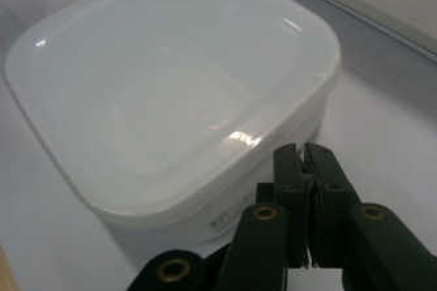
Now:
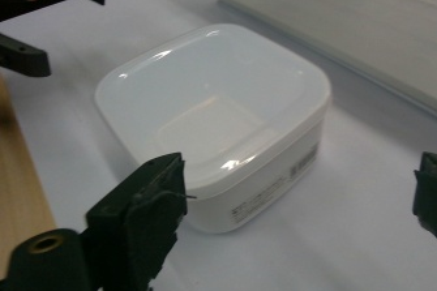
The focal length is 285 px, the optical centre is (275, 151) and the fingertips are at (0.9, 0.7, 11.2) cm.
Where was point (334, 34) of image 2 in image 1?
out of view
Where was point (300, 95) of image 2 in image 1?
[301, 61]
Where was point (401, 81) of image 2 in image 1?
[423, 33]
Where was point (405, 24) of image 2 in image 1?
out of view
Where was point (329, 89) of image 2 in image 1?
[338, 51]
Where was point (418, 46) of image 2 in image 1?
out of view
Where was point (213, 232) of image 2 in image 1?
[192, 243]
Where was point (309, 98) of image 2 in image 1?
[314, 64]
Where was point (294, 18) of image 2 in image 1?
out of view
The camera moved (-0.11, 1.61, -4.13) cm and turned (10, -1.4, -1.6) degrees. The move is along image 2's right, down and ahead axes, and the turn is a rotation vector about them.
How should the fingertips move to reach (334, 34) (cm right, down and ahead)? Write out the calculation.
Match in image 1: out of view, so can't triangulate
Depth ≈ 28.0 cm
Right of the camera = (x - centre x) × depth / focal length = (334 - 275) × 28.0 / 285 = 5.8 cm
Down from the camera = (y - centre y) × depth / focal length = (34 - 151) × 28.0 / 285 = -11.5 cm
Offset = (right, down, depth) - fingertips = (5.8, -11.5, 28.0) - (0.9, 0.7, 11.2) = (4.9, -12.2, 16.8) cm
If I closed now, would that point be between the fingertips? no
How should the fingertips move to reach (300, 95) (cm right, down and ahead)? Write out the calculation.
Match in image 1: (301, 61)
Lens distortion: small
With the camera's turn undone = (301, 61) rotated by (-10, 1.4, 1.6) degrees = (309, 114)
Parallax in y = 114 - 95 = 19 px
Pixels from centre = 114 - 151 = -37 px
Depth = (focal length × move down - pixels from centre × move ahead) / parallax = (285 × 1.61 - (-37) × (-4.13)) / 19 = (458.85 - 152.81) / 19 = 306.04 / 19 = 16.1 cm
Right of the camera = (x - centre x) × depth / focal length = (300 - 275) × 16.1 / 285 = 1.4 cm
Down from the camera = (y - centre y) × depth / focal length = (95 - 151) × 16.1 / 285 = -3.2 cm
Offset = (right, down, depth) - fingertips = (1.4, -3.2, 16.1) - (0.9, 0.7, 11.2) = (0.5, -3.9, 4.9) cm
If I closed now, would that point be between the fingertips? no
